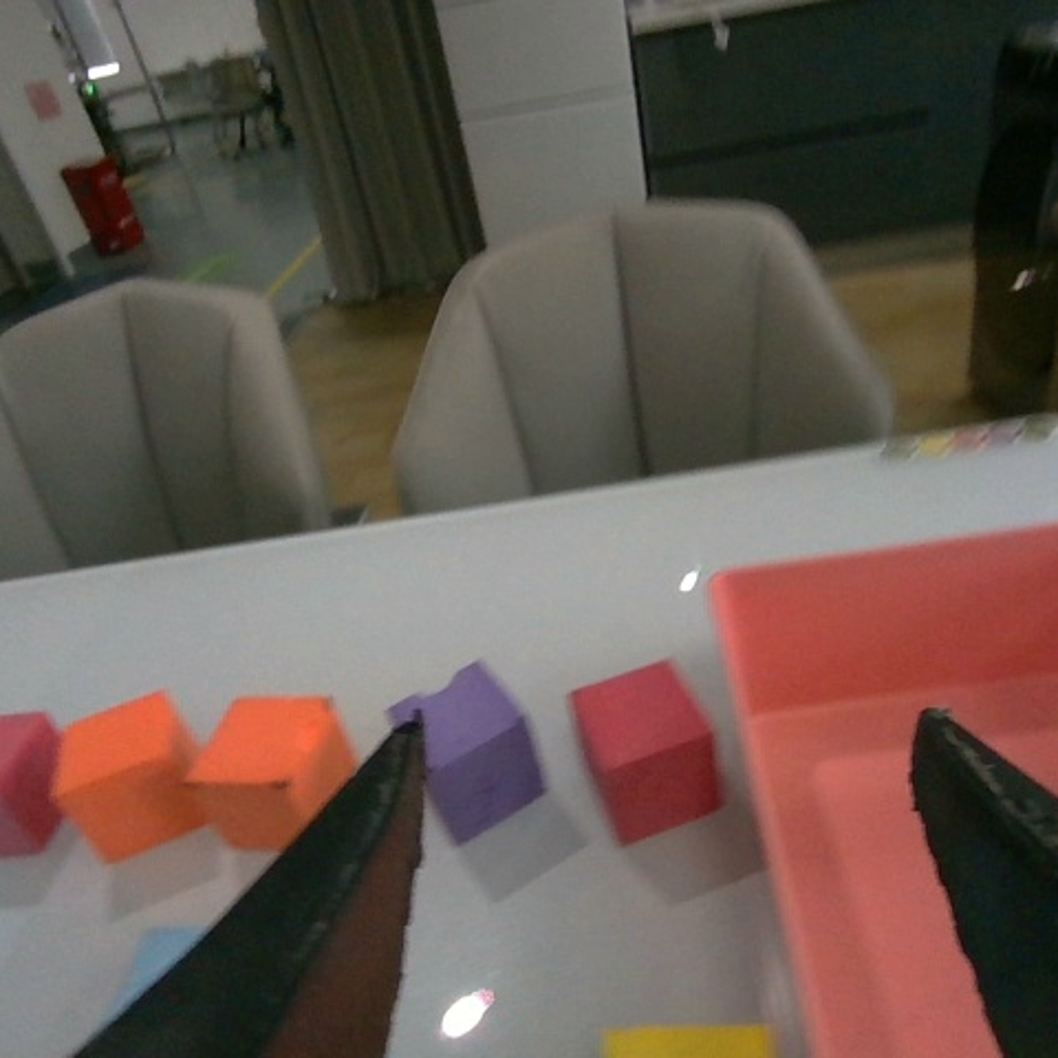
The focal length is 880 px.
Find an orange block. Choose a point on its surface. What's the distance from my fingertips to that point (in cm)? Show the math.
Where the fingertips would meet: pixel (629, 736), depth ≈ 10.0 cm
Orange block: pixel (128, 754), depth ≈ 48.3 cm
Ahead = object depth - fingertip depth = 48.3 - 10.0 = 38.3 cm
Right of the fingertips ≈ -24.7 cm
Down from the fingertips ≈ 9.7 cm
Distance = √(ahead² + right² + down²) = √(38.3² + (-24.7)² + 9.7²) = 46.6 cm
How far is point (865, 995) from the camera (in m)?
0.37
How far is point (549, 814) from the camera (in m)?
0.48
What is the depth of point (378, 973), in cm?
8.3
